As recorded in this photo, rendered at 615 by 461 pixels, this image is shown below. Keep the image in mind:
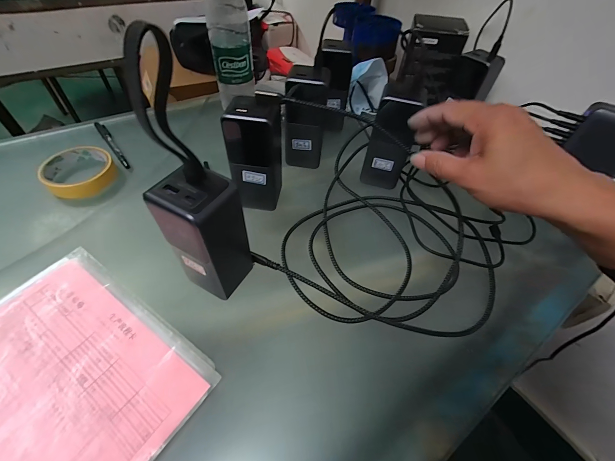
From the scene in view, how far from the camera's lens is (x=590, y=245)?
0.21 meters

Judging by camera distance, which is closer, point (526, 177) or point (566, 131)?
point (526, 177)

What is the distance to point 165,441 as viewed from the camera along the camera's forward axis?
203 millimetres

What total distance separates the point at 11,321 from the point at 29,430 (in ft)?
0.34

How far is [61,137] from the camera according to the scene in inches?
17.81

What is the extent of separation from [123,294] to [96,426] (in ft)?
0.36

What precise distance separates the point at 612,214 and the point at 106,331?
0.42m

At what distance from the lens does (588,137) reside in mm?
343

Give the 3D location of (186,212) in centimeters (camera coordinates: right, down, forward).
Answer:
(-8.3, -1.2, 18.8)

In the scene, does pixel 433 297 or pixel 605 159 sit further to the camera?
pixel 605 159

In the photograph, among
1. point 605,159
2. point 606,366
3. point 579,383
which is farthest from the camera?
point 579,383

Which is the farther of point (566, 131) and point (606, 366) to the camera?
point (606, 366)

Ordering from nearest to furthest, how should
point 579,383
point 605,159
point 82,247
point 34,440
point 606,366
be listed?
1. point 34,440
2. point 82,247
3. point 605,159
4. point 606,366
5. point 579,383

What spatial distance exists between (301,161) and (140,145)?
26.0cm

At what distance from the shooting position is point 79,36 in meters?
0.90

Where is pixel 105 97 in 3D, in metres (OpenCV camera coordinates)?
(-1.365, -0.896, 1.851)

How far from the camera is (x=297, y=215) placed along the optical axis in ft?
1.41

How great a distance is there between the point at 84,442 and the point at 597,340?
0.77 meters

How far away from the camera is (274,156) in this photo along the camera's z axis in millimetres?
346

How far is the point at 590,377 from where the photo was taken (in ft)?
1.83

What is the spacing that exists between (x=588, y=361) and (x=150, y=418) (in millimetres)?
767

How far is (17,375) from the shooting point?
229 mm

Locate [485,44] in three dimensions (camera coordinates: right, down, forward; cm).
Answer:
(31.2, -32.6, 48.2)
